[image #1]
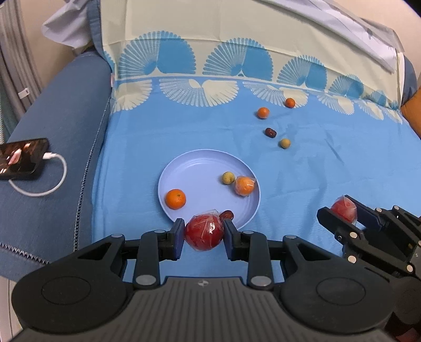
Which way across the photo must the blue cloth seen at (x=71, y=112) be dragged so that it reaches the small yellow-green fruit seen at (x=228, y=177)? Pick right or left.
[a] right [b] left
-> a
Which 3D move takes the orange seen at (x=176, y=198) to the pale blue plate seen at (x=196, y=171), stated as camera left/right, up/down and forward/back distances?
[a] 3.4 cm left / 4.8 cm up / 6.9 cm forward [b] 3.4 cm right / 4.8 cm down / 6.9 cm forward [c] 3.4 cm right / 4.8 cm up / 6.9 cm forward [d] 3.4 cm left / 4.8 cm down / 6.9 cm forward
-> c
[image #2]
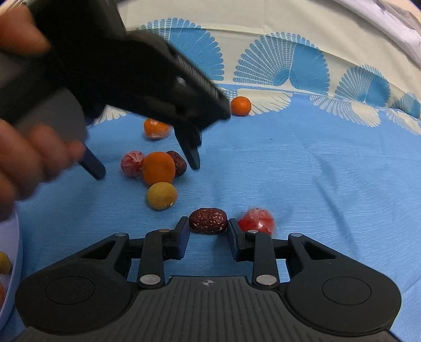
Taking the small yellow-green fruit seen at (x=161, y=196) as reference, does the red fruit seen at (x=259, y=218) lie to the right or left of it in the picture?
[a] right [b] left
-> a
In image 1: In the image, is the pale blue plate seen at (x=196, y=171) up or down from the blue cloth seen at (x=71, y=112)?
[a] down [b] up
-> a
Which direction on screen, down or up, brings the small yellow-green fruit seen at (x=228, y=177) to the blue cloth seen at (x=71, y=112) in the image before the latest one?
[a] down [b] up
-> b
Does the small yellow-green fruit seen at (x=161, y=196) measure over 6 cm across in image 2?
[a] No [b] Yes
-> a
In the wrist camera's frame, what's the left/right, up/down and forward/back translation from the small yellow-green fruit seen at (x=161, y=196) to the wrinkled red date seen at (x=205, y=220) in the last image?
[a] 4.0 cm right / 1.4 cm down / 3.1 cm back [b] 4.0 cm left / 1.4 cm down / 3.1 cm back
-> a
